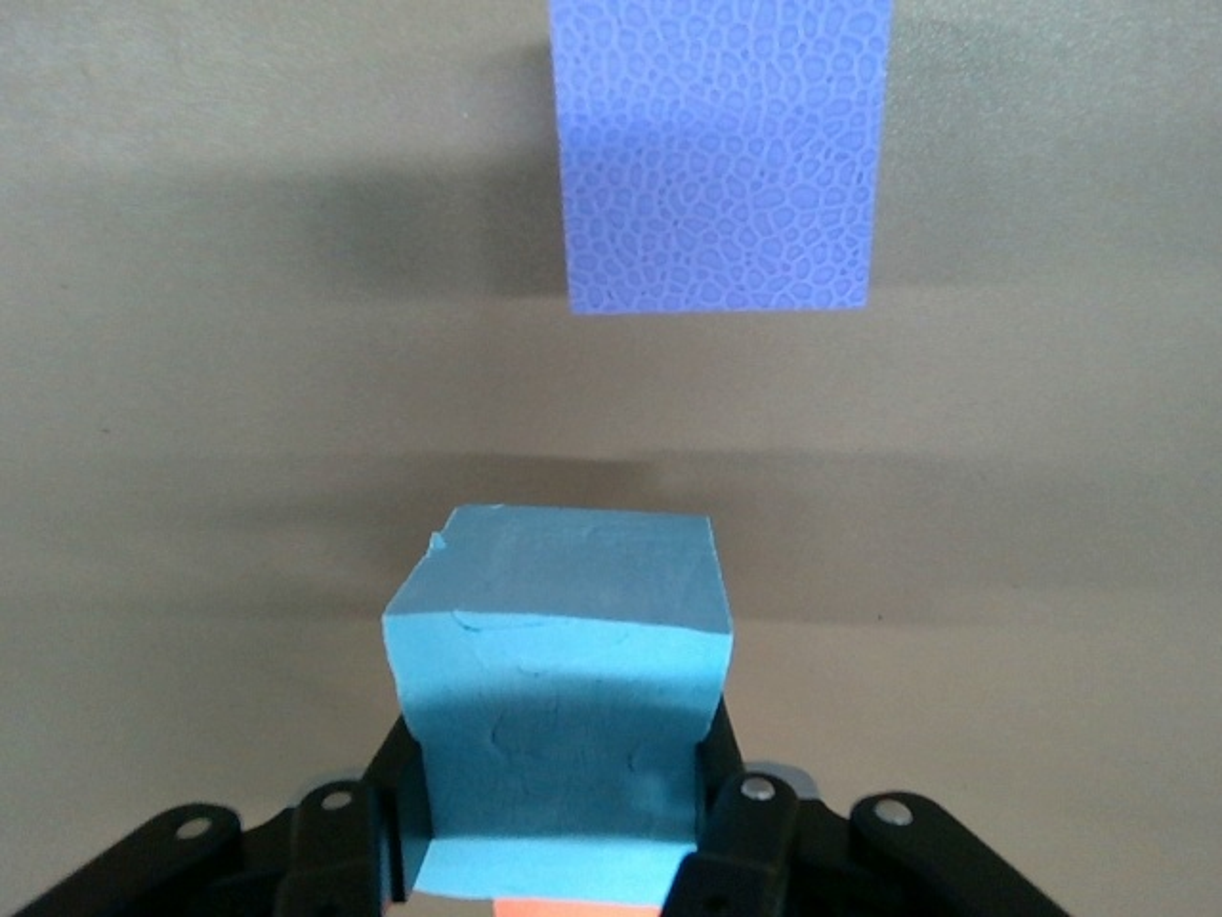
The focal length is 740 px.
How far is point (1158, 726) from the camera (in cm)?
25.0
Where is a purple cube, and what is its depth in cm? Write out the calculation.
Position in the image: (722, 153)
Endpoints: (560, 157), (879, 157)
Apparent span = 879 - 560 = 319 px
True span ≈ 5.7 cm
Distance = focal length * true span / apparent span = 740 * 5.7 / 319 = 13.2 cm
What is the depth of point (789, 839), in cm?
10.5
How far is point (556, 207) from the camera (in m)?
0.198
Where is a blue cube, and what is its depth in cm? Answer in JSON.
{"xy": [562, 707], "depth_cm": 13.0}
